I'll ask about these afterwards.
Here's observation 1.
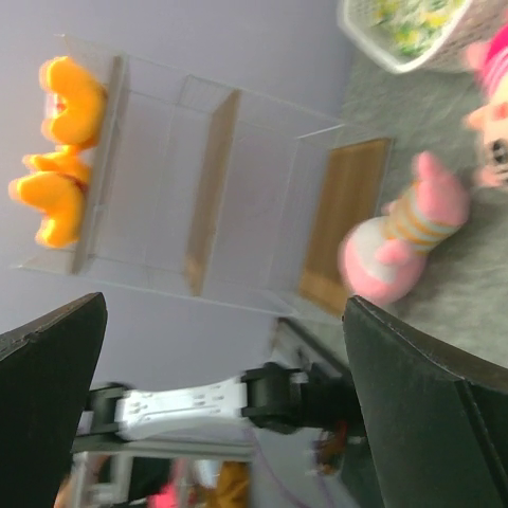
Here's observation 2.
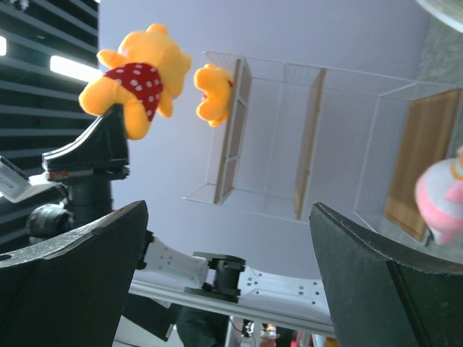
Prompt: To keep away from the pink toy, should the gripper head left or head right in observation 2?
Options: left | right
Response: left

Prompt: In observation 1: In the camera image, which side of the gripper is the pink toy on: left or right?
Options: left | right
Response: right

